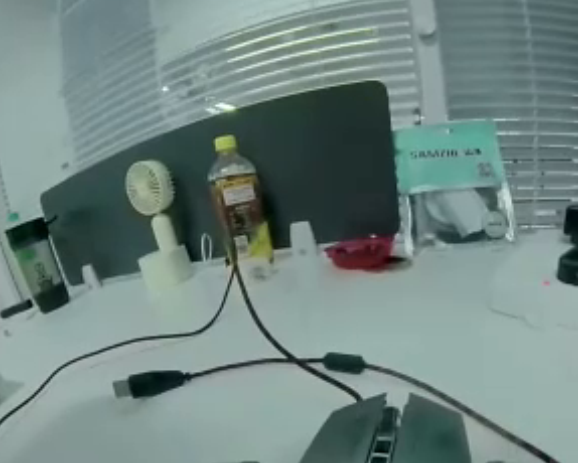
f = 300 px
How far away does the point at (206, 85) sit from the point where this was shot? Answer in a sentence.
From the lens, the point at (206, 85) is about 60 centimeters away.
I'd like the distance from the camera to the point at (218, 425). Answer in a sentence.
The z-distance from the camera to the point at (218, 425) is 15 centimeters.
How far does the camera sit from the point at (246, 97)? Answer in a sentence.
From where the picture was taken, the point at (246, 97) is about 58 centimeters away.
